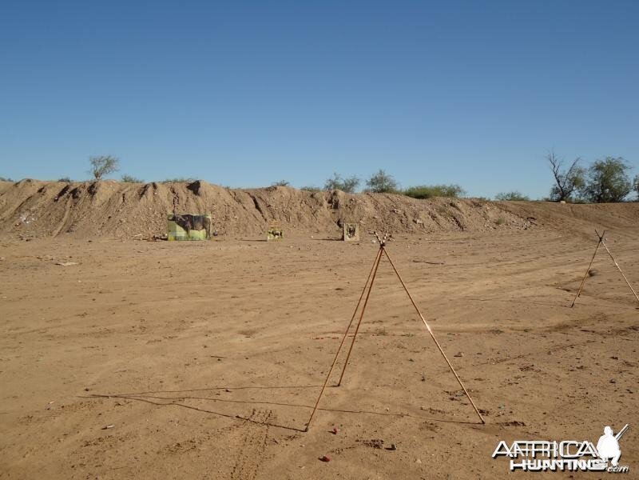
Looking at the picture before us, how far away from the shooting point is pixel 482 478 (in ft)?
12.0

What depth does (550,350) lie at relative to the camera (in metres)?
6.77

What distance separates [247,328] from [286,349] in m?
1.28

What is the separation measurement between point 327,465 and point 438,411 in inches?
57.3

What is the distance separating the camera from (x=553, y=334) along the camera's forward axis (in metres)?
7.61

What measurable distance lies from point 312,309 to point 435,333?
8.07 ft

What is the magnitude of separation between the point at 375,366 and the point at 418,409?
129 centimetres

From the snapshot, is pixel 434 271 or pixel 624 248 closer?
pixel 434 271

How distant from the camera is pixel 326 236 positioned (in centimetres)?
2548

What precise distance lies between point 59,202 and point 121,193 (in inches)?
128

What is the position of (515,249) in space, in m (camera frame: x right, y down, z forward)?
(7.80, 0.37, 19.94)

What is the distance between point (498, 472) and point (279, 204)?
84.3ft

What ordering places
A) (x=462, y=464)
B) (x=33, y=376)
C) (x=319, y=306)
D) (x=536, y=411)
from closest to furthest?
(x=462, y=464) → (x=536, y=411) → (x=33, y=376) → (x=319, y=306)

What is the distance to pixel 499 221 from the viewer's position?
92.8ft

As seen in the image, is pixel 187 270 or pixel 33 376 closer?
pixel 33 376

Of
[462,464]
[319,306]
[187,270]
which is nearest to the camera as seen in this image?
[462,464]

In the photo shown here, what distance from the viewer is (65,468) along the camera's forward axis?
3812 mm

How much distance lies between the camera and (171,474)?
3721mm

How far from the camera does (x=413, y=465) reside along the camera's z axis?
12.6 ft

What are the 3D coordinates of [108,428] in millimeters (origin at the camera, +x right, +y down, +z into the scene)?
(-1883, 1677, 4469)

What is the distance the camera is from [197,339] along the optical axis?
7.28 meters

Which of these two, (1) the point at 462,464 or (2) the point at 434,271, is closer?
(1) the point at 462,464

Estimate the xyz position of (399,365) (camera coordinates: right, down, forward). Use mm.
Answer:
(990, 1541, 6180)
